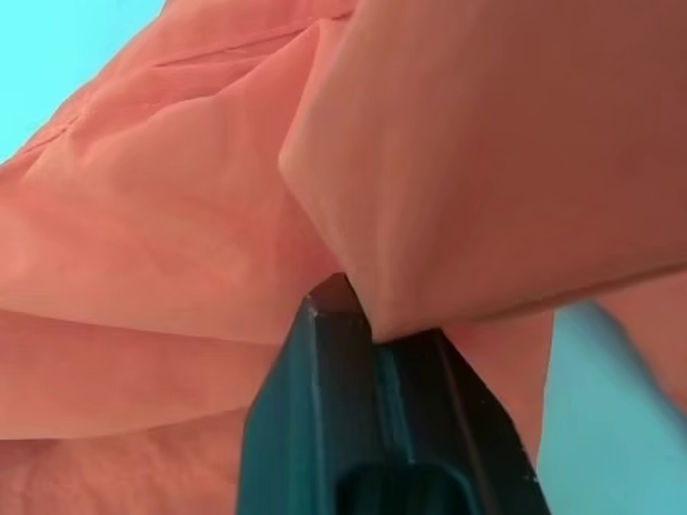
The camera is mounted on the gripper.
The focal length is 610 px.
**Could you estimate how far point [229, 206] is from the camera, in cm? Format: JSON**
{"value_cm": 10.3}

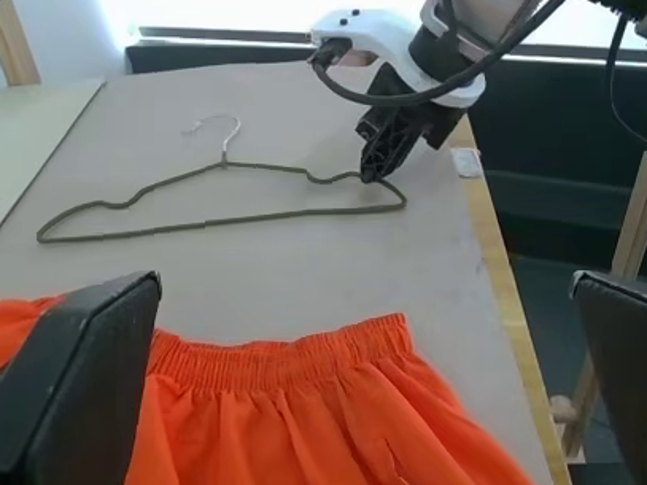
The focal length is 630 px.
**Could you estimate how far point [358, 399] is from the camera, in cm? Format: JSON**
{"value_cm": 30.4}

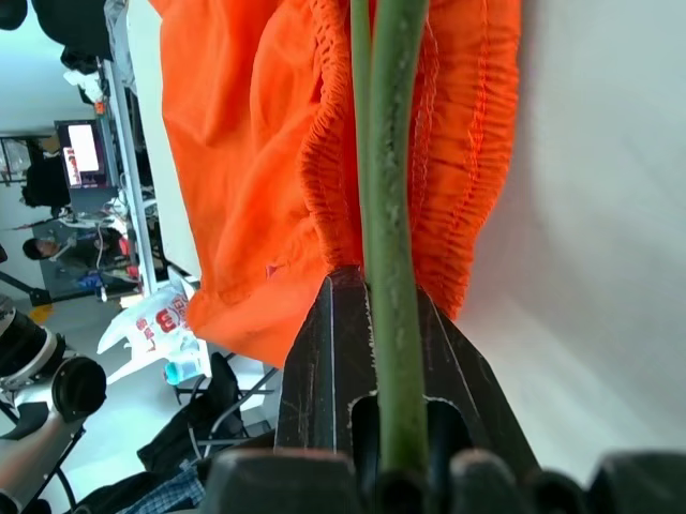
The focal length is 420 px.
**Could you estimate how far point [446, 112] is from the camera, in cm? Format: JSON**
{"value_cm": 9.7}

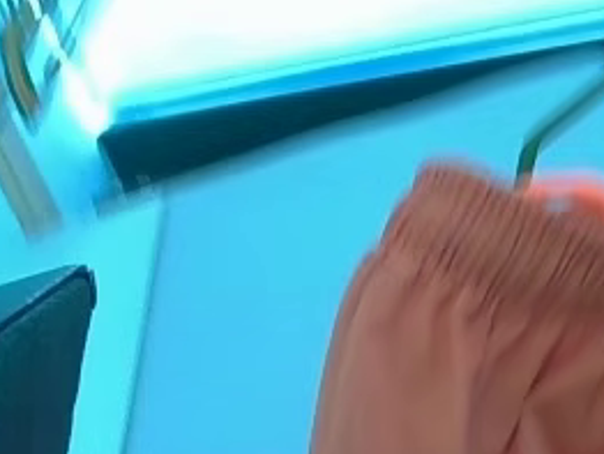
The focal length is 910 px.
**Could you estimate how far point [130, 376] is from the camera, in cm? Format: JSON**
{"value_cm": 54.4}

